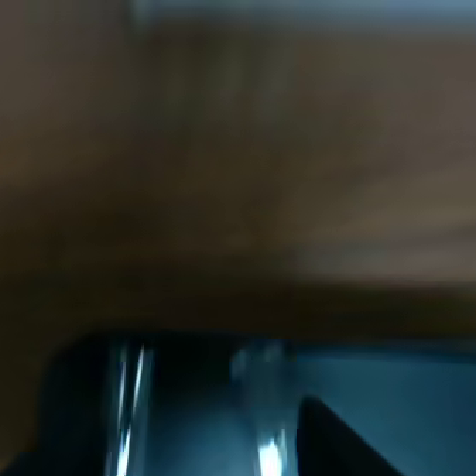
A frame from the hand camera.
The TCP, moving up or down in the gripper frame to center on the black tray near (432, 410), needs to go 54 millimeters down.
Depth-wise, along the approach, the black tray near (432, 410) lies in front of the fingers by 60 millimeters.
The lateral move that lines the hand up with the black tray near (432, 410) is 87 millimeters to the right.
